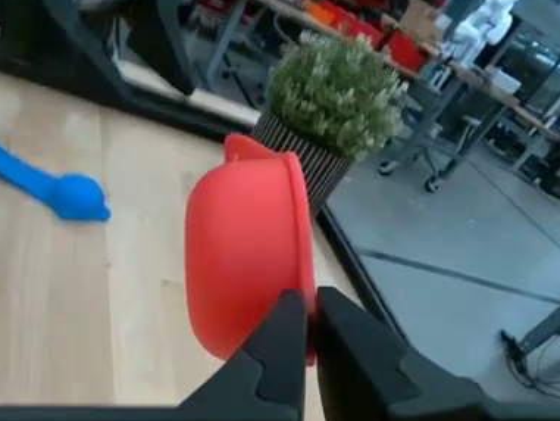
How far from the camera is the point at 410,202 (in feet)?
12.256

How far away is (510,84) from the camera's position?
3598 millimetres

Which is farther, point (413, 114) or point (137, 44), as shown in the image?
point (413, 114)

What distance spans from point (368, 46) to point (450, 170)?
162.59 inches

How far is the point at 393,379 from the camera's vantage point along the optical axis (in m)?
0.064

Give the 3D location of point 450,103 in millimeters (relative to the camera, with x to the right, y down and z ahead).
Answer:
(1279, -801, 3663)

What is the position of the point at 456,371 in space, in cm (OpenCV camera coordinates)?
(80.8, 74.0, 219.3)

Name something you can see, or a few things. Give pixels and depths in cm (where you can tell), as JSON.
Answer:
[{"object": "handle", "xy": [253, 146]}, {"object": "small dark blue cup", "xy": [43, 180], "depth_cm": 42.8}]

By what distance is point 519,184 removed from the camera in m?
5.499

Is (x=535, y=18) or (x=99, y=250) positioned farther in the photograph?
(x=535, y=18)

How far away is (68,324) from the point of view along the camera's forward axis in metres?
0.332

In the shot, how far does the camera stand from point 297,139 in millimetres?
548

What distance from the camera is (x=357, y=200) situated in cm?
320.4

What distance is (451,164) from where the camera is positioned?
4.367 meters

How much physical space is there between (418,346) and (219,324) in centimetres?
225.3

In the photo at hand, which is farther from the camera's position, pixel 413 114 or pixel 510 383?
pixel 413 114

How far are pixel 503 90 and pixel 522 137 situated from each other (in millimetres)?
2118

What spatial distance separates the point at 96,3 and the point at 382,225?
2.929m
